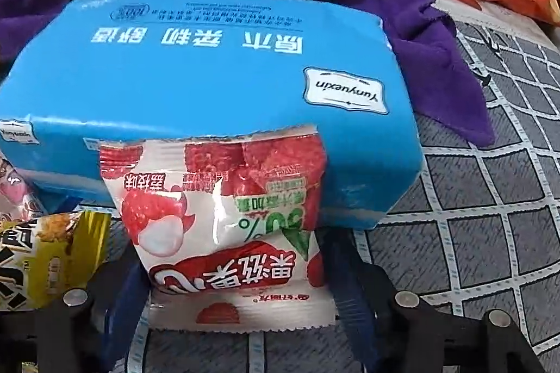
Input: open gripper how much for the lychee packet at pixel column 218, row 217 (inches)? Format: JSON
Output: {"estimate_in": 2.0}
